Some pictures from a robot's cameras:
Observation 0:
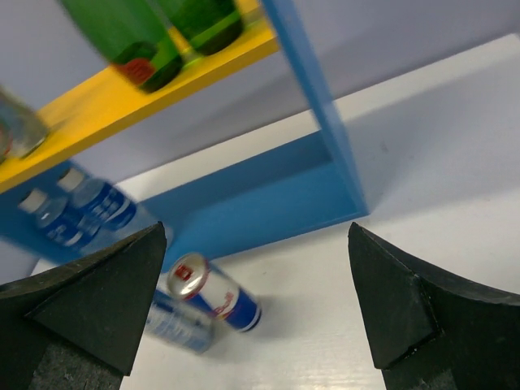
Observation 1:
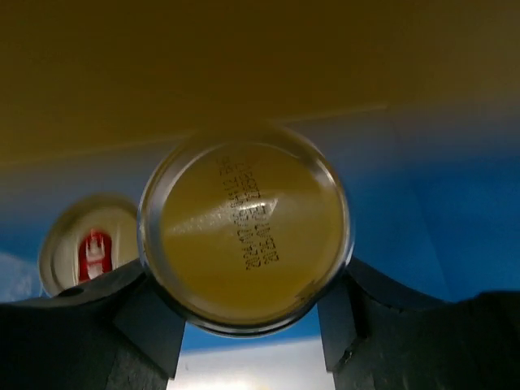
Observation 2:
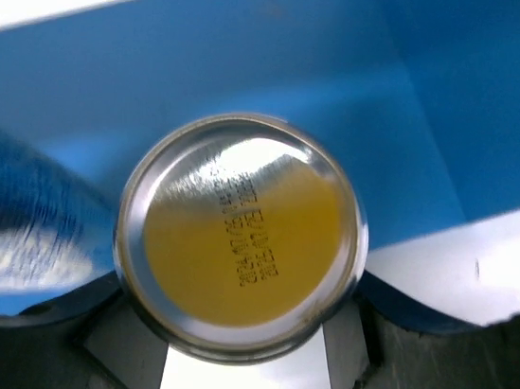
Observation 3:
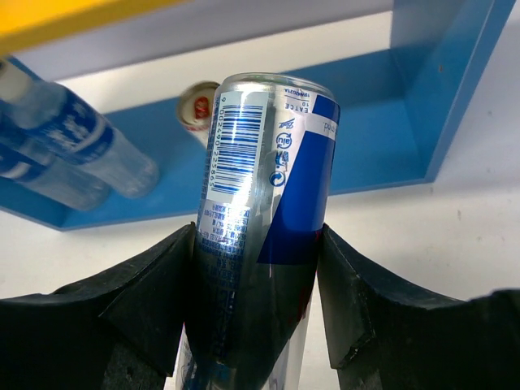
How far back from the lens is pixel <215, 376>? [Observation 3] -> The depth is 11.3 cm.
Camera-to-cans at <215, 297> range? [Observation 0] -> It's roughly 35.2 cm from the lens.
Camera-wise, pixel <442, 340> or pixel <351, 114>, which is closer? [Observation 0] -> Pixel <442, 340> is in front.
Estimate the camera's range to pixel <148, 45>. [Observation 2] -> 22.8 cm or so.
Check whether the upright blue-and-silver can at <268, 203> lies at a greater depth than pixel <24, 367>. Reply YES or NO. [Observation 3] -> YES
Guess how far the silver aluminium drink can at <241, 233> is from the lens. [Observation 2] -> Somewhere near 9.0 cm.
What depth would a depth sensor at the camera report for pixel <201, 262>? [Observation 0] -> That's 34.8 cm.
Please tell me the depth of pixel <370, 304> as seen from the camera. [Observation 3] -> 6.8 cm or so.
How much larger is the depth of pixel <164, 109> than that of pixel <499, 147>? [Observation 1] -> Depth difference is 6.0 cm.
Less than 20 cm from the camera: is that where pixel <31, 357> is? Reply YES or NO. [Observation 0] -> YES
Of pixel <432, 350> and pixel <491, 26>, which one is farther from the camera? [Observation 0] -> I think pixel <491, 26>.
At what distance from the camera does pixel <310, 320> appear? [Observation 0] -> Close to 39.0 cm.
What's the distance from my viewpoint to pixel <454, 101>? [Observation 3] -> Somewhere near 23.3 cm.
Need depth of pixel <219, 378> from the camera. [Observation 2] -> It's about 20.1 cm away.
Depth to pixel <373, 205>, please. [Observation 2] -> About 20.9 cm from the camera.
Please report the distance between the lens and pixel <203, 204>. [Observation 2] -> Around 9.2 cm.
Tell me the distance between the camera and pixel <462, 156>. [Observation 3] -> The depth is 35.5 cm.
